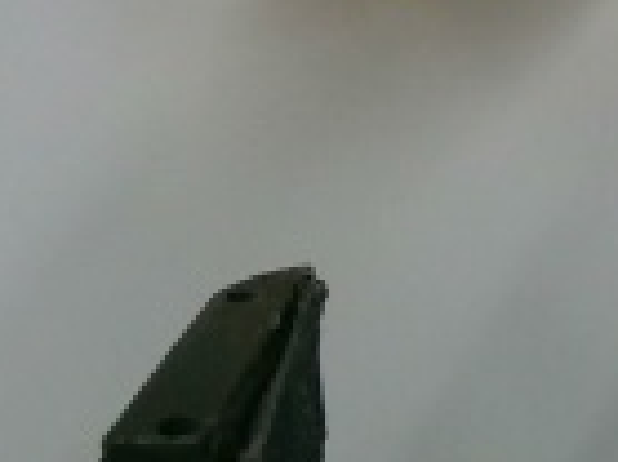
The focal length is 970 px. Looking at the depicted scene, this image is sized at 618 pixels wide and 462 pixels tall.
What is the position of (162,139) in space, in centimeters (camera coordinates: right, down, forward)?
(-3.1, -2.0, 22.4)

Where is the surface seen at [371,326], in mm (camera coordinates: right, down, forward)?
(13, 19, 195)

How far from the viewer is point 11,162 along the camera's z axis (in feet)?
0.767

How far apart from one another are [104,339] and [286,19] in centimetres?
8.1

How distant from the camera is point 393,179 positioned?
8.04 inches

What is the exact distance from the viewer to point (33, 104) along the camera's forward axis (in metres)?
0.238

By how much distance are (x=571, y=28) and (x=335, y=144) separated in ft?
0.186

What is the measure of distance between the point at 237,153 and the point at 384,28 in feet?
0.139

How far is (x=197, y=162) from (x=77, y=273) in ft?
0.114

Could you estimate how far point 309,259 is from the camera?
204 mm

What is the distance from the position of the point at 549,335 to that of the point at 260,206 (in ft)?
0.223

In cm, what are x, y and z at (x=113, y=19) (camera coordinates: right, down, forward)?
(-4.4, -4.9, 23.9)

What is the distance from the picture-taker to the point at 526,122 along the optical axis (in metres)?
0.200

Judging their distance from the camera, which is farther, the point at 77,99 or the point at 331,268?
the point at 77,99

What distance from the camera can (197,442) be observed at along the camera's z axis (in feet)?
0.242

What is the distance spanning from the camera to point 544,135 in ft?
0.647

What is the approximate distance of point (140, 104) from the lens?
229mm

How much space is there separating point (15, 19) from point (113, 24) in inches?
1.00

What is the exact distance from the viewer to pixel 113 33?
23.8 cm
